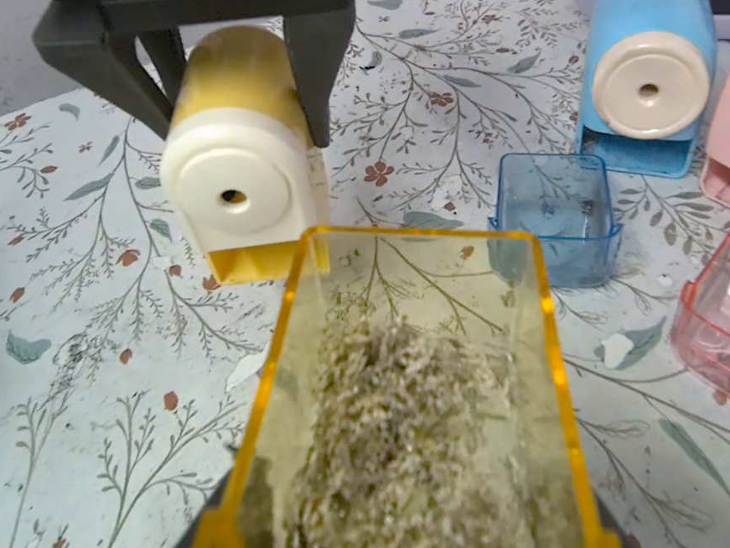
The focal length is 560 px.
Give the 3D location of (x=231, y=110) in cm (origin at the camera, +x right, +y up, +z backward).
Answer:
(-4.1, 4.8, -17.4)

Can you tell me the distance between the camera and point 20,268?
0.324m

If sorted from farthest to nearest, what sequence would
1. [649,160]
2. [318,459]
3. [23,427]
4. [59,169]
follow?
1. [59,169]
2. [649,160]
3. [23,427]
4. [318,459]

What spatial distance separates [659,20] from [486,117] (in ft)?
0.411

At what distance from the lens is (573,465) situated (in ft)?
0.274

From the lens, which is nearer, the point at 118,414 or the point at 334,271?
the point at 334,271

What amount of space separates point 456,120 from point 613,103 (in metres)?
0.114

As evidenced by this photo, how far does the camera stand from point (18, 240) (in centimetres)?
33.8

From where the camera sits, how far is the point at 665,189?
27.6 cm

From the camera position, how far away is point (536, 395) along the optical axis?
0.100m

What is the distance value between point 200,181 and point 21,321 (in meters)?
0.175

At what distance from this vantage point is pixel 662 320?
0.769 ft

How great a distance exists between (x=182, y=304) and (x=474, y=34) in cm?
27.4

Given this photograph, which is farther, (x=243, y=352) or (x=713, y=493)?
(x=243, y=352)

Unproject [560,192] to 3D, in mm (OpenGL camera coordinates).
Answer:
(104, 41, -288)

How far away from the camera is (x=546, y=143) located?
12.35 inches

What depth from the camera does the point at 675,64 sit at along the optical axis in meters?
0.220
